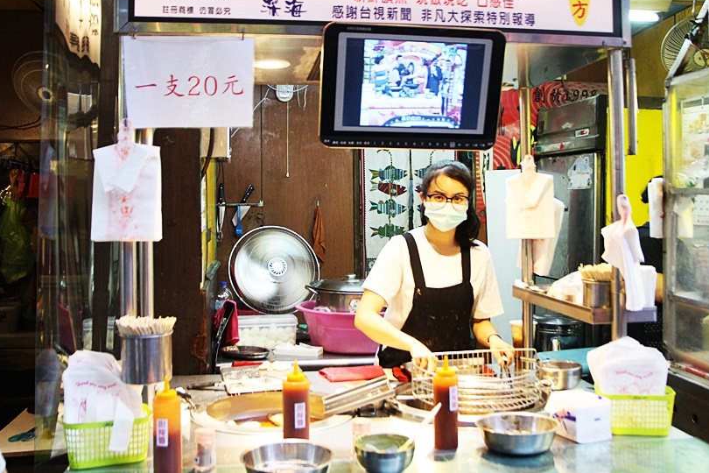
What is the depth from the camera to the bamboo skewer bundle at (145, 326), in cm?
197.8
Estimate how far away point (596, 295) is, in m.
2.38
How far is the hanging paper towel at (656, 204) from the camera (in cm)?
344.9
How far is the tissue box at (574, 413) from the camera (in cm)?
215.6
